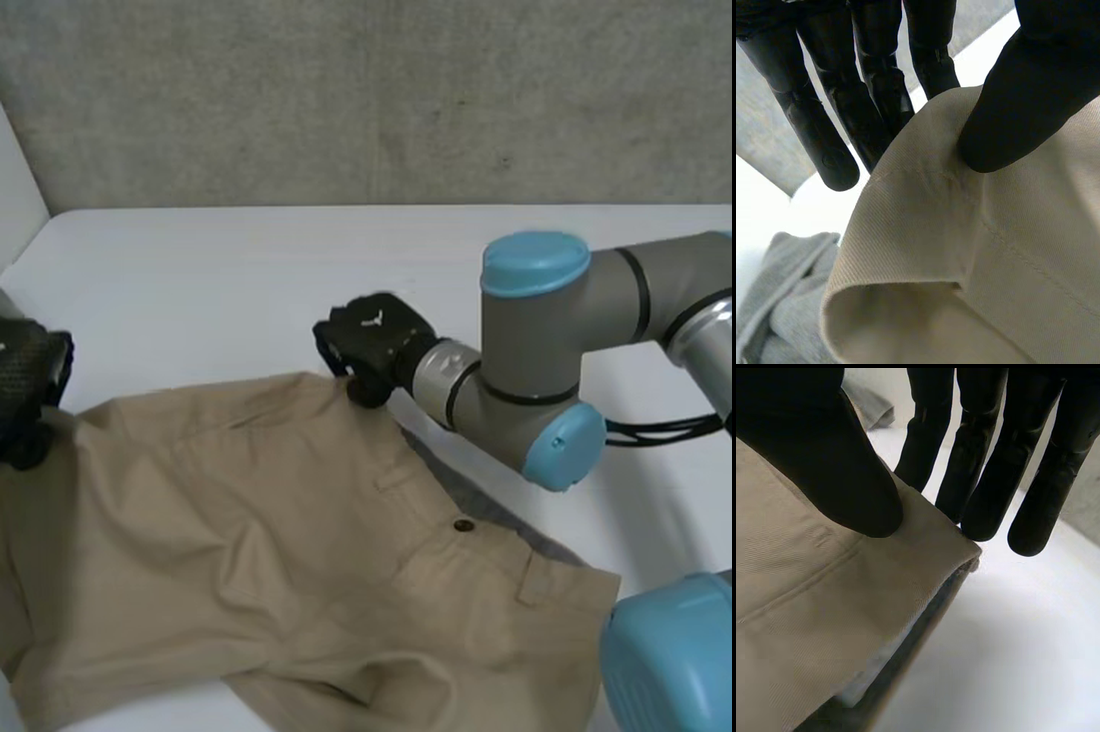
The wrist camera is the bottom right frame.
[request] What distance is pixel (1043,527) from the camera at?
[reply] Around 118 mm.
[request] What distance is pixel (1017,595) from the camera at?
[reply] Around 237 mm.
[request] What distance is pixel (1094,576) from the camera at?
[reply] Around 355 mm.
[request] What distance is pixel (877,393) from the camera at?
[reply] Around 616 mm.
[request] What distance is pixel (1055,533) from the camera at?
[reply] Around 461 mm.
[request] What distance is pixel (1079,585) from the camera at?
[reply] Around 310 mm.
